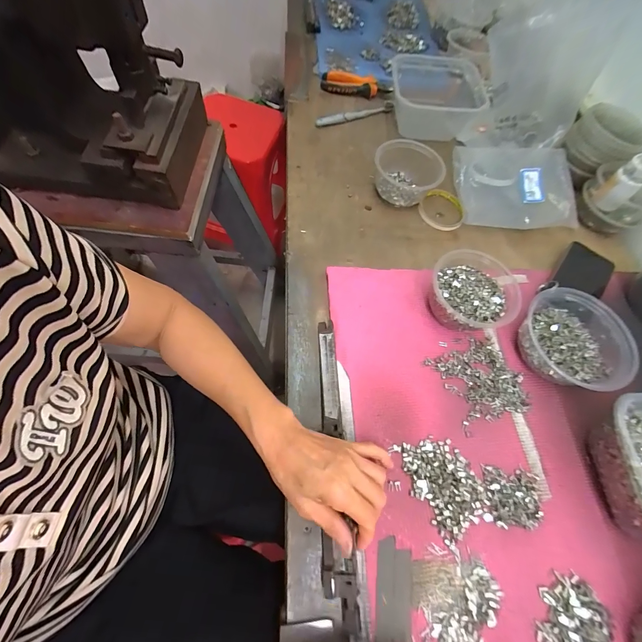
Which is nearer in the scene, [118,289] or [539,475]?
[118,289]

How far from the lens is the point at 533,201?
1.810 ft

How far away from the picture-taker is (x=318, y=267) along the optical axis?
0.480 meters

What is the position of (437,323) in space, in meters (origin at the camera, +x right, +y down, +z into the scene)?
(0.165, 0.004, 0.446)

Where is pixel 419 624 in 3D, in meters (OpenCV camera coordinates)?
(0.093, 0.288, 0.298)

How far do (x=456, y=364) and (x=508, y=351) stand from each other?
84 millimetres

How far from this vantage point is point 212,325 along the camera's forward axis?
382mm

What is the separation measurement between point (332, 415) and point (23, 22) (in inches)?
21.52

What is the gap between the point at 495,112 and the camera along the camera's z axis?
64.6 centimetres

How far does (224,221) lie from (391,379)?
682mm

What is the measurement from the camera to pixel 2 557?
208 mm

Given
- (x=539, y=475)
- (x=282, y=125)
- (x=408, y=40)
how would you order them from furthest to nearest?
(x=282, y=125), (x=408, y=40), (x=539, y=475)

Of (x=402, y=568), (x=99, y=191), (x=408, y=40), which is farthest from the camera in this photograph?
(x=408, y=40)

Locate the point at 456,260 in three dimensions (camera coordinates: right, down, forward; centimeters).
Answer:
(18.8, -8.3, 43.5)

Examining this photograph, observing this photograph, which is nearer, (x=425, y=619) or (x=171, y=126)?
(x=425, y=619)

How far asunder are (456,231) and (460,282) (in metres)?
0.157

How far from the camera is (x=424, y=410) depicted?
15.29 inches

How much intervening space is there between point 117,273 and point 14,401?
0.409 ft

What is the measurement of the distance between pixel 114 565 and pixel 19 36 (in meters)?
0.608

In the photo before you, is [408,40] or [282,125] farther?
[282,125]

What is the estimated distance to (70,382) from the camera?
9.48 inches

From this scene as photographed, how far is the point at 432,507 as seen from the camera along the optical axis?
34.0 centimetres

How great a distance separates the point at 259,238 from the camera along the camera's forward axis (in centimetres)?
92.3
